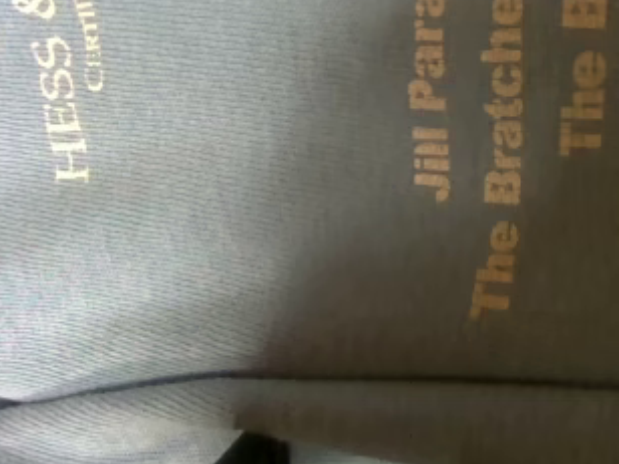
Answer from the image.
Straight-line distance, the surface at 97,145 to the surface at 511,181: 6.1 cm.
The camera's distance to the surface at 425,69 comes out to 7.9 cm.
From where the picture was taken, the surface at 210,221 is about 9.5 cm away.
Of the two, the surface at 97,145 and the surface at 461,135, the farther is the surface at 97,145.
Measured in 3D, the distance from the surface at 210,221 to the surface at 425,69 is 3.7 cm.
